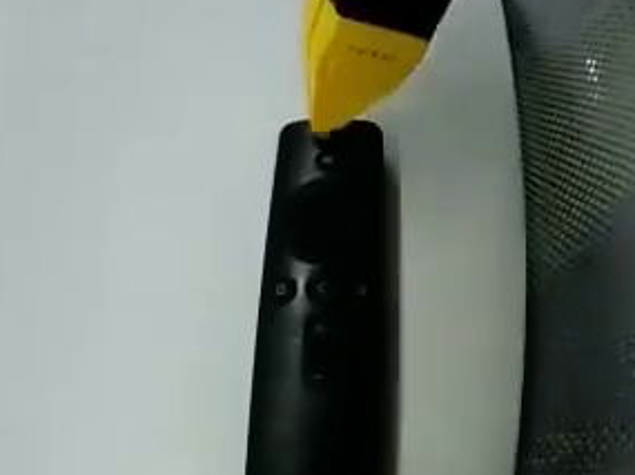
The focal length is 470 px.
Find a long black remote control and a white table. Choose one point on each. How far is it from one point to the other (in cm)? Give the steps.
Long black remote control: pixel (319, 351), depth ~ 12.6 cm
White table: pixel (30, 262), depth ~ 15.8 cm
Difference in the image plane ~ 11.5 cm
Depth difference = 15.8 - 12.6 = 3.2 cm
Total distance = sqrt(difference in the image plane**2 + depth difference**2) = sqrt(11.5**2 + 3.2**2) = 11.9 cm
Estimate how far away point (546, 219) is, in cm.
15.7
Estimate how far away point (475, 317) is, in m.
0.145
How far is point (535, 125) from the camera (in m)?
0.175
